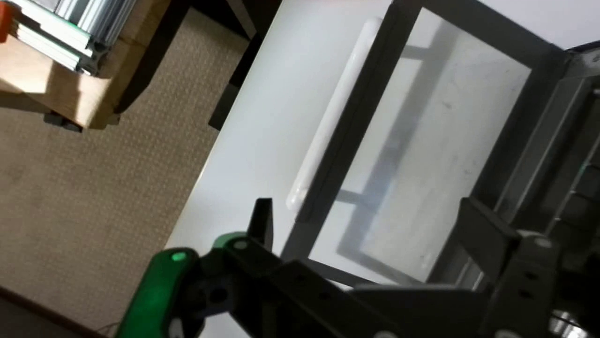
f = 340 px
How far off is pixel (42, 302) from whoever took this picture?

around 1270 millimetres

How far off is pixel (385, 259) from whoever took this picture?

around 368 millimetres

How far off is pixel (440, 180) from whoever took this picture?

around 356 millimetres

How far off is pixel (300, 252) from whoever took this picture?

around 323 millimetres

How far off is pixel (190, 134) from whoever took this picture?

around 1172 millimetres

How far off is pixel (460, 84) from whoever took this picture?

around 346 millimetres

Can you tell how far pixel (423, 258) is from the camera?

around 365 millimetres

